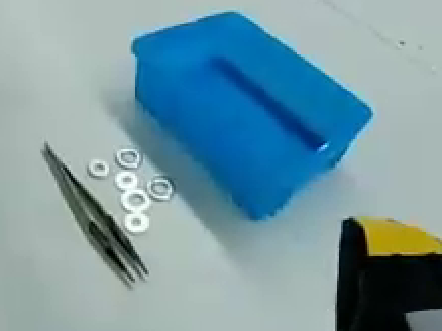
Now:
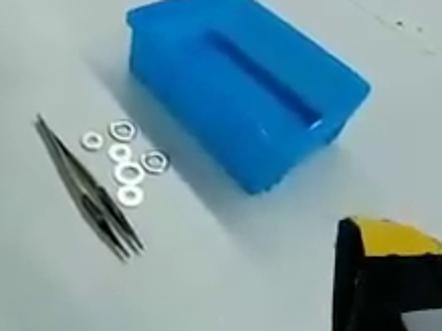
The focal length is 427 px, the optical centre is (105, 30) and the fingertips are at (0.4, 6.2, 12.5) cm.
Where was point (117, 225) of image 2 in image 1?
[123, 252]
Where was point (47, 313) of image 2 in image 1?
out of view
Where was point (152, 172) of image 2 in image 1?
[158, 199]
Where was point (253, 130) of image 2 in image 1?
[257, 155]
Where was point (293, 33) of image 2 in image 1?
[296, 58]
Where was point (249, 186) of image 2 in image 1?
[253, 212]
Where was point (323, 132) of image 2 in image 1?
[327, 156]
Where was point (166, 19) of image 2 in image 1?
[172, 46]
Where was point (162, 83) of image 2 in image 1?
[167, 110]
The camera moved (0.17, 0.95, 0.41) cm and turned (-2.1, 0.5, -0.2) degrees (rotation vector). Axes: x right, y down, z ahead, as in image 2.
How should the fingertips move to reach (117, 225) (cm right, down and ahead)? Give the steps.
In image 1: (123, 252)
Lens distortion: too large to triangulate
Depth ≈ 23.3 cm
Right of the camera ≈ 0.7 cm
Down from the camera ≈ 11.5 cm
Offset = (right, down, depth) - fingertips = (0.7, 11.5, 23.3) - (0.4, 6.2, 12.5) = (0.3, 5.3, 10.8) cm
Between the fingers? no
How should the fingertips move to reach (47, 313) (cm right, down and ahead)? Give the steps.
In image 1: out of view, so can't triangulate
Depth ≈ 18.3 cm
Right of the camera ≈ -3.0 cm
Down from the camera ≈ 14.5 cm
Offset = (right, down, depth) - fingertips = (-3.0, 14.5, 18.3) - (0.4, 6.2, 12.5) = (-3.4, 8.3, 5.8) cm
Between the fingers? no
